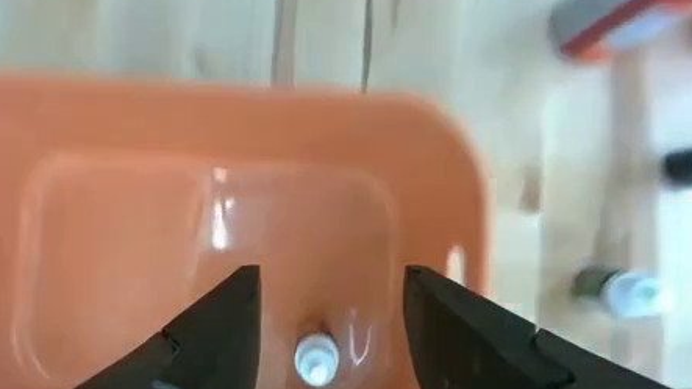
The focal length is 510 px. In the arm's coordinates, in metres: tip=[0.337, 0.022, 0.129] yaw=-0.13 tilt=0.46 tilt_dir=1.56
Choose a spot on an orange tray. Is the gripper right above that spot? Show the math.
Orange tray: at (83, 194)
Where the gripper would land: (333, 275)
Offset right in the picture: about -0.118 m
Offset up in the picture: about 0.037 m
Picture right, in the arm's axes = (cos(yaw), sin(yaw)) = (cos(-0.13), sin(-0.13)) = (0.992, -0.130)
Picture up, in the arm's axes = (-sin(yaw), cos(yaw)) = (0.130, 0.992)
Move = offset right * picture right + offset up * picture up = -0.118 * (0.992, -0.130) + 0.037 * (0.130, 0.992) = (-0.112, 0.052) m
Target = tip + move = (0.337, 0.022) + (-0.112, 0.052) = (0.225, 0.074) m
Length of the move = sqrt((-0.112)^2 + 0.052^2) = 0.123 m
Lined up (within 0.02 m)? 0.123 >= 0.02, so no
